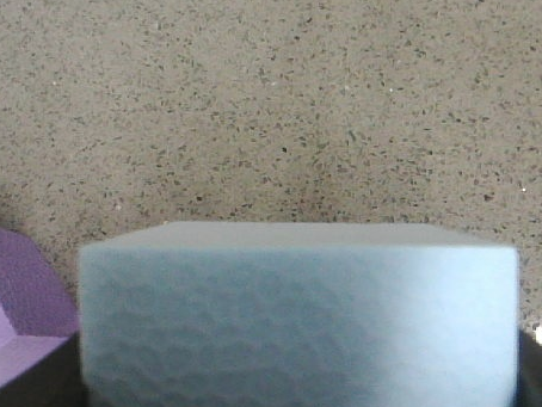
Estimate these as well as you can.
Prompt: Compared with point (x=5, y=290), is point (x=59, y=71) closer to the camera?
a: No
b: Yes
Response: a: No

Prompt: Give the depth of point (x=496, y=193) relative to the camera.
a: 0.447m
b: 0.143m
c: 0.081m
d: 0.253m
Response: d: 0.253m

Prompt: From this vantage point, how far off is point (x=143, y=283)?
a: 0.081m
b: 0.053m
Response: a: 0.081m

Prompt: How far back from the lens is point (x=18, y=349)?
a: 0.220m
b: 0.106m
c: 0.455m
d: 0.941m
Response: a: 0.220m

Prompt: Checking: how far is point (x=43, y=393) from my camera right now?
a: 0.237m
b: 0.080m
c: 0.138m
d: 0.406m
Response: b: 0.080m

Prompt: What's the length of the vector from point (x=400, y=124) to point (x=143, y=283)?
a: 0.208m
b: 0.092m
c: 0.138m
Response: a: 0.208m

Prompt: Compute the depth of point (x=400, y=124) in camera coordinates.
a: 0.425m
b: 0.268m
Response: b: 0.268m

